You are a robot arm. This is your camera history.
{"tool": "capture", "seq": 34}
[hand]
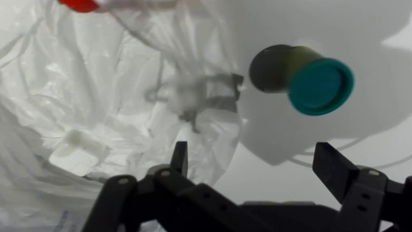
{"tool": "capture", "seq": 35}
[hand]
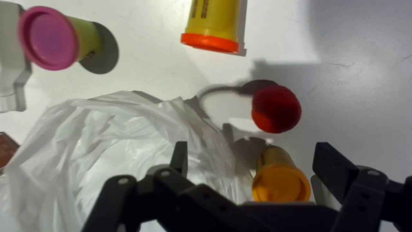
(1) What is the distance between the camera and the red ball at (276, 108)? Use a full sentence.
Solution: The red ball at (276, 108) appears at a camera distance of 0.200 metres.
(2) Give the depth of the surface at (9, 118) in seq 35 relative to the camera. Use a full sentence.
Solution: The surface at (9, 118) in seq 35 is at a depth of 0.296 metres.
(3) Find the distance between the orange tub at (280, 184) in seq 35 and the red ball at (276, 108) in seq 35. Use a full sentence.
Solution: The orange tub at (280, 184) in seq 35 and the red ball at (276, 108) in seq 35 are 0.063 metres apart.
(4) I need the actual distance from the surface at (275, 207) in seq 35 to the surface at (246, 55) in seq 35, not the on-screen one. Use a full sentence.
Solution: The Euclidean distance from the surface at (275, 207) in seq 35 to the surface at (246, 55) in seq 35 measures 0.166 metres.
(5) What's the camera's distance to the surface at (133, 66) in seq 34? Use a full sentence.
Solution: Relative to the camera, the surface at (133, 66) in seq 34 sits at a depth of 0.235 metres.
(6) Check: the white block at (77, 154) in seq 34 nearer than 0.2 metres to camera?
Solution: nope
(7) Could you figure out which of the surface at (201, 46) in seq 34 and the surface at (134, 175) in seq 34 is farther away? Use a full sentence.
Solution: Seen from the camera, of the surface at (201, 46) in seq 34 and the surface at (134, 175) in seq 34 the further one is the surface at (134, 175) in seq 34.
